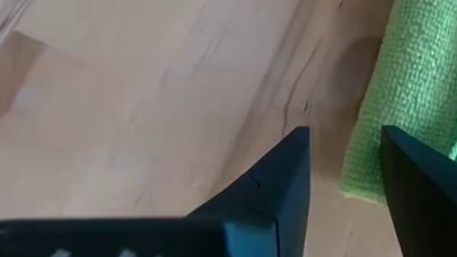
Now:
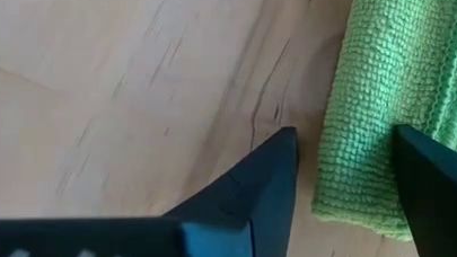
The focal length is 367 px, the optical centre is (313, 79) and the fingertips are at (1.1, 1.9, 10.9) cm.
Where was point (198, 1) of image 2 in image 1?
[239, 2]
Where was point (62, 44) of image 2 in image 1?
[115, 33]
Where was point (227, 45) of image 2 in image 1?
[264, 43]
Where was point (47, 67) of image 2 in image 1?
[102, 53]
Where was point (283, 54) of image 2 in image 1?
[315, 53]
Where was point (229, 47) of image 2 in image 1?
[266, 46]
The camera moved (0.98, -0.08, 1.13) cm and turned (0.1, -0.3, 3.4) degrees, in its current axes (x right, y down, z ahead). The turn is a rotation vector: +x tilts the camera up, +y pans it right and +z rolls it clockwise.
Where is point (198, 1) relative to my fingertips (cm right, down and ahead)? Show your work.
Match in image 1: (239, 2)
Lens distortion: small
With the camera's turn undone = (239, 2) rotated by (-0.1, 0.3, -3.4) degrees = (237, 7)
Disparity in x = 237 - 198 = 39 px
Pixels from centre = 237 - 313 = -76 px
Depth = (focal length × move right - pixels from centre × move ahead) / disparity = (367 × 0.98 - (-76) × 1.13) / 39 = (359.66 - (-85.88)) / 39 = 445.54 / 39 = 11.4 cm
Right of the camera = (x - centre x) × depth / focal length = (198 - 313) × 11.4 / 367 = -3.6 cm
Down from the camera = (y - centre y) × depth / focal length = (1 - 79) × 11.4 / 367 = -2.4 cm
From the fingertips = (right, down, depth) - fingertips = (-3.6, -2.4, 11.4) - (1.1, 1.9, 10.9) = (-4.7, -4.3, 0.5) cm
Is that point where the fingertips would close? no
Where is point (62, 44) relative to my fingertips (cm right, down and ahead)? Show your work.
Match in image 1: (115, 33)
Lens distortion: small
With the camera's turn undone = (115, 33) rotated by (-0.1, 0.3, -3.4) degrees = (115, 46)
Disparity in x = 115 - 62 = 53 px
Pixels from centre = 115 - 313 = -198 px
Depth = (focal length × move right - pixels from centre × move ahead) / disparity = (367 × 0.98 - (-198) × 1.13) / 53 = (359.66 - (-223.74)) / 53 = 583.4 / 53 = 11.0 cm
Right of the camera = (x - centre x) × depth / focal length = (62 - 313) × 11.0 / 367 = -7.5 cm
Down from the camera = (y - centre y) × depth / focal length = (44 - 79) × 11.0 / 367 = -1.0 cm
From the fingertips = (right, down, depth) - fingertips = (-7.5, -1.0, 11.0) - (1.1, 1.9, 10.9) = (-8.6, -2.9, 0.1) cm
Is that point where the fingertips would close? no
